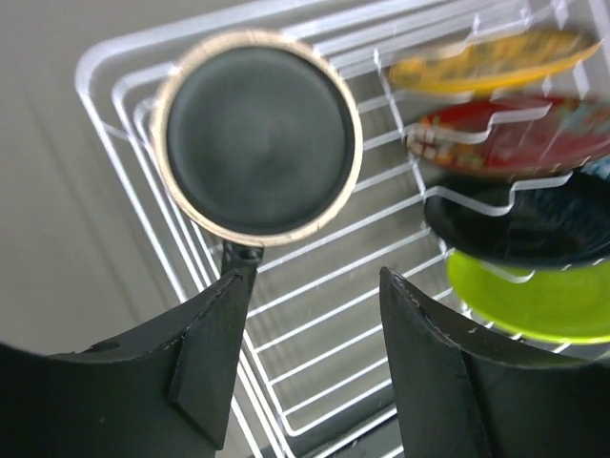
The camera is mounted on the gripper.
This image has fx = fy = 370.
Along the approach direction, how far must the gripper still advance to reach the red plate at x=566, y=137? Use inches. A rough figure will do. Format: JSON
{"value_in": 5}

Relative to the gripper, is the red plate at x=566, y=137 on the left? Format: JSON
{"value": false}

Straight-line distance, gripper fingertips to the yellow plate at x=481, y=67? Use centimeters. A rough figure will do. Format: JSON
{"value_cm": 23}

